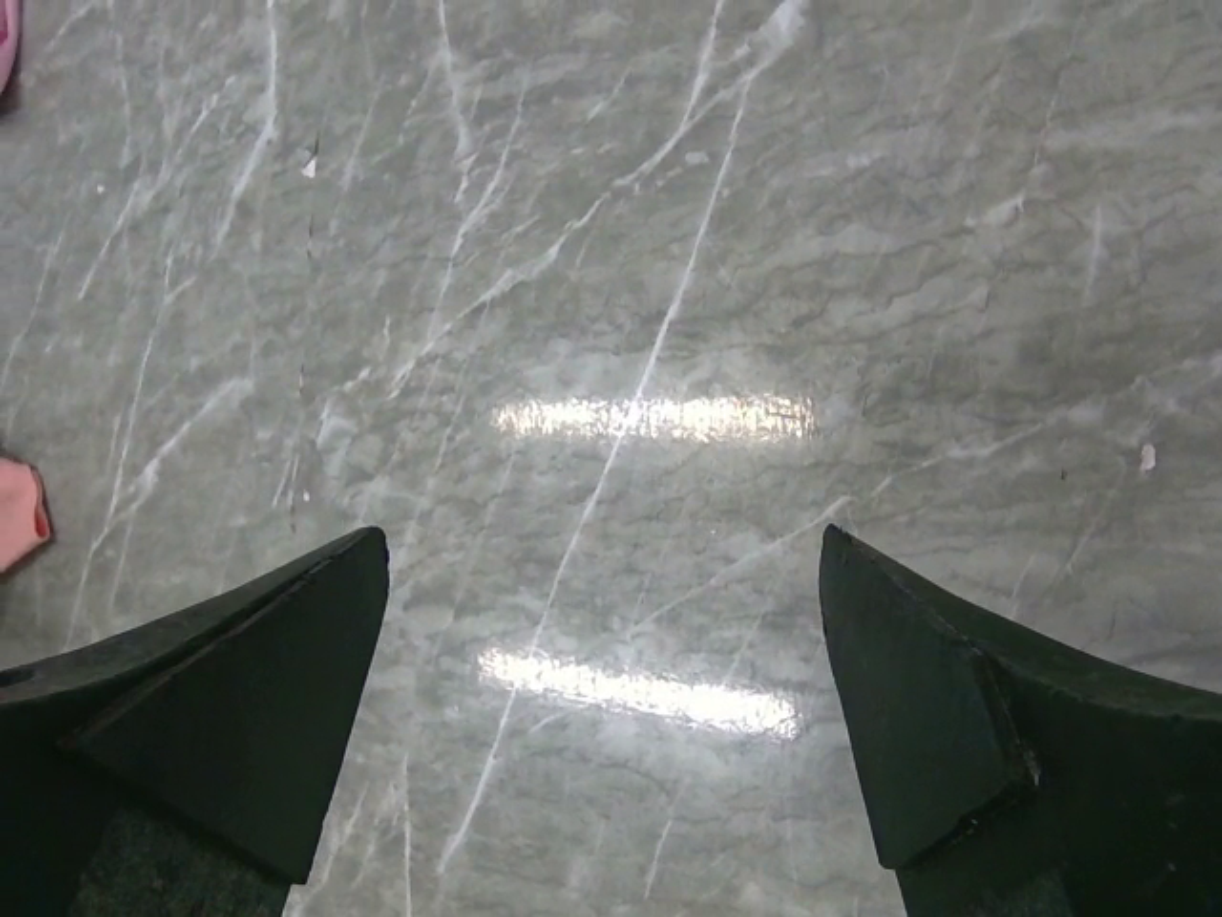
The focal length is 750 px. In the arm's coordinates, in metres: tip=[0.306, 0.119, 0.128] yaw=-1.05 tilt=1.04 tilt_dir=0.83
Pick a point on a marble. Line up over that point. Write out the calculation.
Marble: pixel (608, 297)
Spot straight below the gripper: (773, 536)
Gap right in the picture ≈ -0.062 m
Gap up in the picture ≈ 0.090 m
Picture right, in the arm's axes = (cos(yaw), sin(yaw)) = (cos(-1.05), sin(-1.05)) = (0.498, -0.867)
Picture up, in the arm's axes = (-sin(yaw), cos(yaw)) = (0.867, 0.498)
Move = gap right * picture right + gap up * picture up = -0.062 * (0.498, -0.867) + 0.090 * (0.867, 0.498) = (0.047, 0.099) m
Target = tip + move = (0.306, 0.119) + (0.047, 0.099) = (0.353, 0.218) m
Distance to move = sqrt(0.047^2 + 0.099^2) = 0.110 m
Lined up before moving (within 0.02 m)? 0.110 >= 0.02, so no
